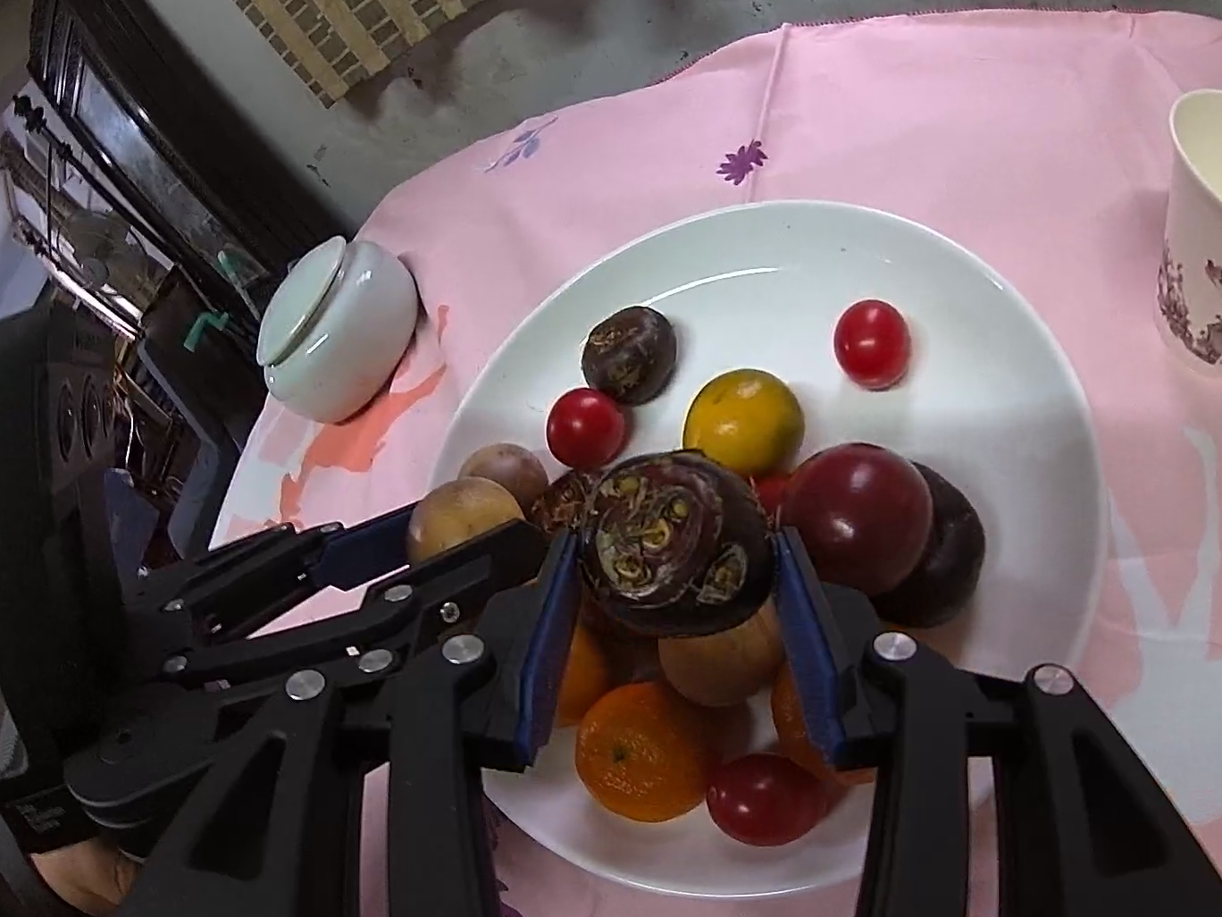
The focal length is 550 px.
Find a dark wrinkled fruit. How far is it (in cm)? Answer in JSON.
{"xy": [673, 539], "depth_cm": 10.6}
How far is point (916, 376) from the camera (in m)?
0.181
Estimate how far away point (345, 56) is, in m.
0.710
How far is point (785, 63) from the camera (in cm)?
30.1
